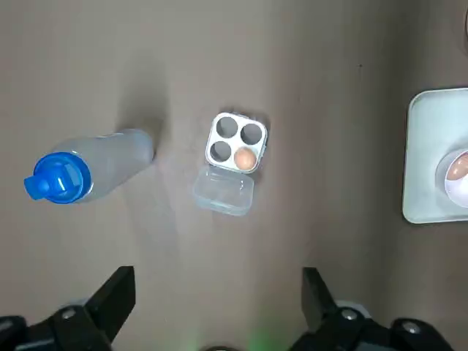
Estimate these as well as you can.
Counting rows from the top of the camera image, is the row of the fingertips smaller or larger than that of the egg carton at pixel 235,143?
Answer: Larger
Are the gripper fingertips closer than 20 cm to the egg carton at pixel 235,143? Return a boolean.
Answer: False
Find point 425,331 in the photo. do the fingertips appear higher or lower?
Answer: Higher
